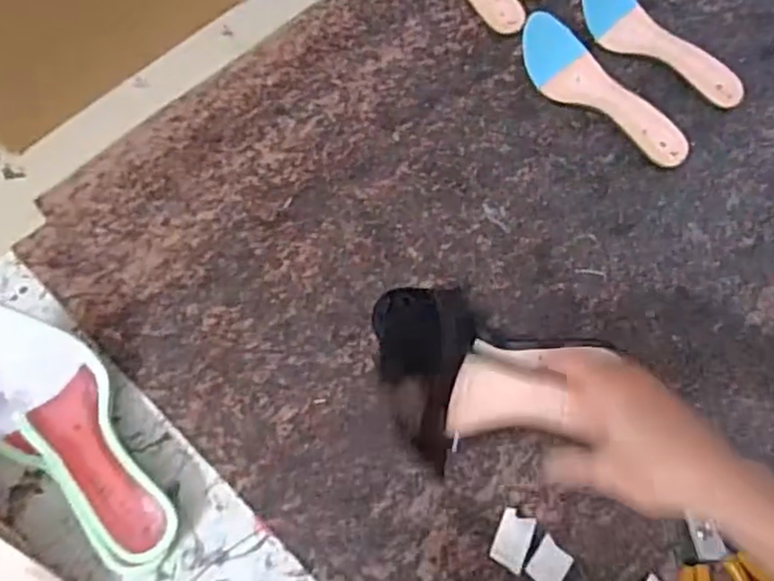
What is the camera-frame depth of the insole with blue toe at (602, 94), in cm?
73.8
